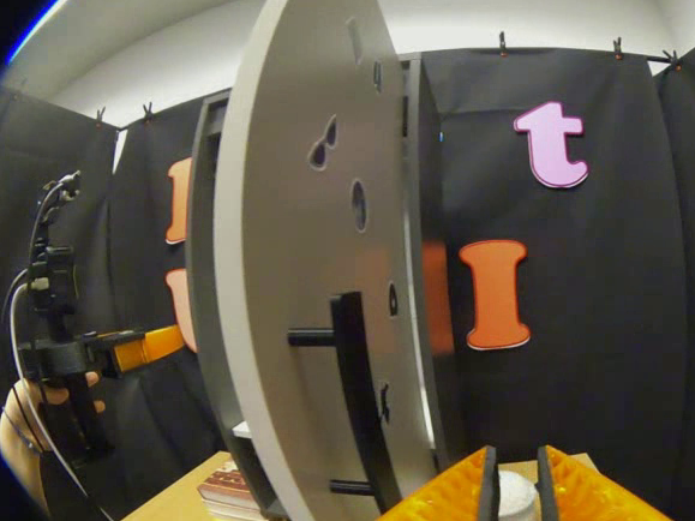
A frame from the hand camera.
[request] whether the surface at x=558, y=159 is farther from the viewer than the surface at x=321, y=9
[reply] Yes
[request] whether the surface at x=646, y=449 is farther from the viewer than the surface at x=223, y=267
[reply] Yes
[request] whether the surface at x=322, y=485 is farther from the viewer than the surface at x=575, y=383
[reply] No
